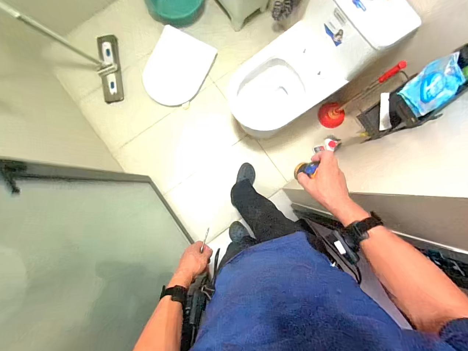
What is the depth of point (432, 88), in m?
0.736
